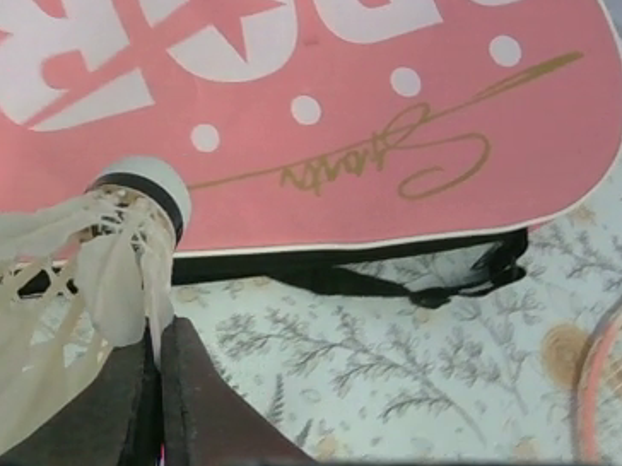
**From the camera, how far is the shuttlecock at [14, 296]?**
Its depth is about 13.7 cm.

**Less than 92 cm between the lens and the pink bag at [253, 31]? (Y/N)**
Y

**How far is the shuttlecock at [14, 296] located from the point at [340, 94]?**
I'd say 31.7 cm.

